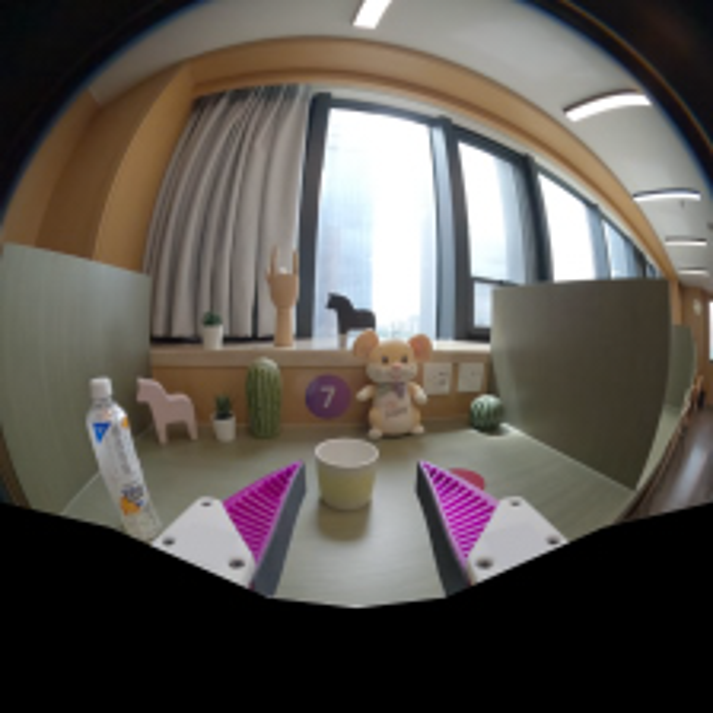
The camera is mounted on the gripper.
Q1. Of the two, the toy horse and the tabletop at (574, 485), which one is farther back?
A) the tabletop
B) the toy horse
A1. B

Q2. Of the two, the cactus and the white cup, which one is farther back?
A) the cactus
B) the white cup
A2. A

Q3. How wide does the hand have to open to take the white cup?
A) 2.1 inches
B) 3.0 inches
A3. B

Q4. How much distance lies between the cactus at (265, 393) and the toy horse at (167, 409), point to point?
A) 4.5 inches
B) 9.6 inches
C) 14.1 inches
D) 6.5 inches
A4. B

